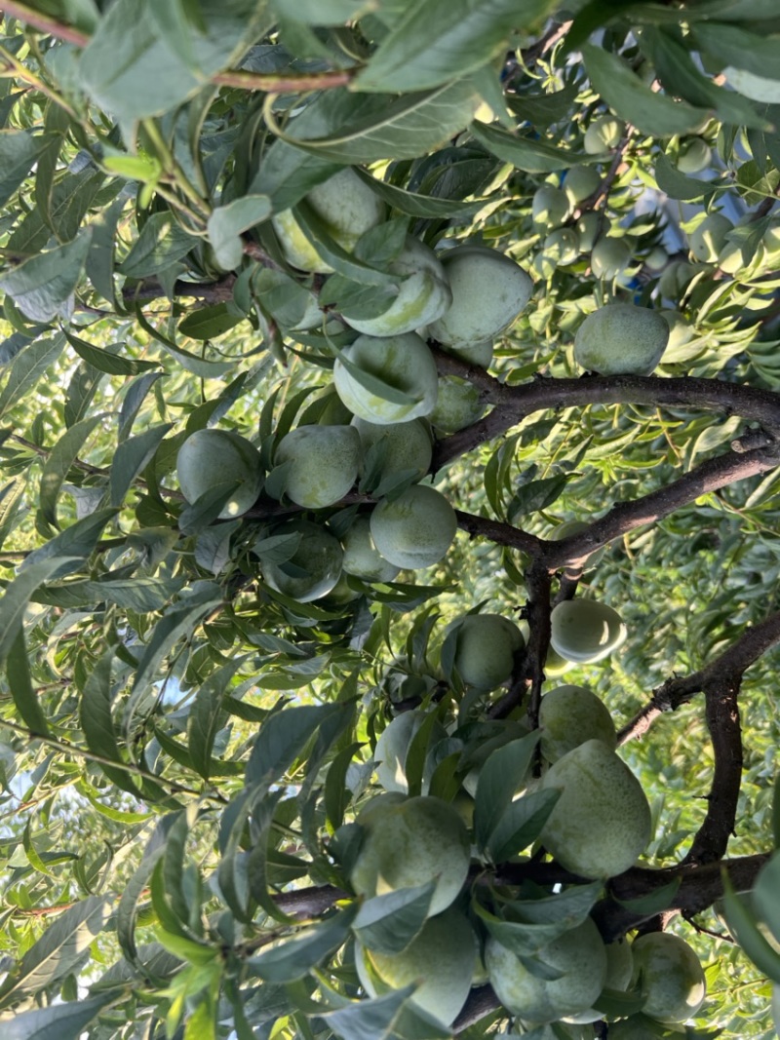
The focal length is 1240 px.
- width of the unripe plum at column 595, row 812: 4.4cm.
